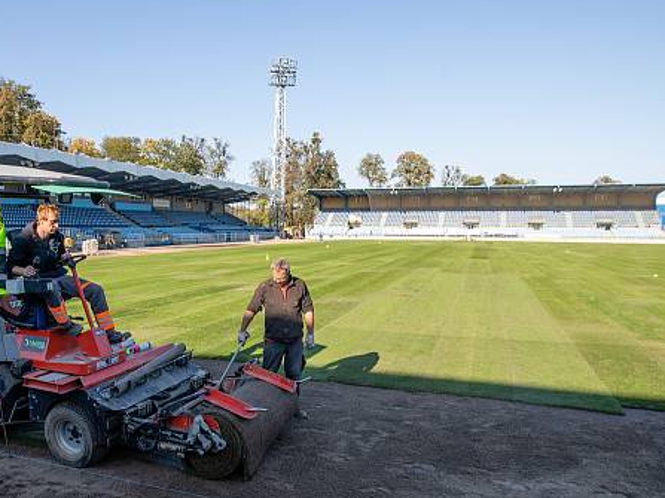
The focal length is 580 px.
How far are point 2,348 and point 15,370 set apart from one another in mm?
314

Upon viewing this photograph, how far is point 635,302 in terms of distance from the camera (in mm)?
17277

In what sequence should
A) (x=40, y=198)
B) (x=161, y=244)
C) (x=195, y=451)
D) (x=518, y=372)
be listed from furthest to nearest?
1. (x=161, y=244)
2. (x=518, y=372)
3. (x=40, y=198)
4. (x=195, y=451)

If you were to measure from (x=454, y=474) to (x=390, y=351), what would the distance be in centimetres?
498

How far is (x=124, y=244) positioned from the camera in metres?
46.3

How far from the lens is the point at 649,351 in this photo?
11102mm

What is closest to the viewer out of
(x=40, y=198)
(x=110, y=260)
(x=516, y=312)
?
(x=40, y=198)

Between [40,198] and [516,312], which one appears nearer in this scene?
[40,198]

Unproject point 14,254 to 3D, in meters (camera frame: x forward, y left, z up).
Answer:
(5.25, 3.07, -0.05)

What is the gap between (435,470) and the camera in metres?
5.48

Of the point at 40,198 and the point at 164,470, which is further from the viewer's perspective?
the point at 40,198

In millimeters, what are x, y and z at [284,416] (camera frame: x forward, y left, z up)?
(5697, 495, -1718)

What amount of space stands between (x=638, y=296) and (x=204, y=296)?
13.1 m

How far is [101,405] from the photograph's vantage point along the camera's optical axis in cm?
479

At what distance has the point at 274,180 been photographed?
237 feet

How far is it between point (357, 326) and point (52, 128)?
64201 millimetres

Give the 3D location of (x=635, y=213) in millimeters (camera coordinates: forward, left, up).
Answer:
(78527, -37759, 4040)

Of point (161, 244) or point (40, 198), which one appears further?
point (161, 244)

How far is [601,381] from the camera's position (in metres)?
9.01

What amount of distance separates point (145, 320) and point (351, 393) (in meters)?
6.29

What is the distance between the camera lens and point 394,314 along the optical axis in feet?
46.8

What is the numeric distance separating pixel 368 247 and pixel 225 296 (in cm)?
3178

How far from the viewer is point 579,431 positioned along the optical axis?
679cm
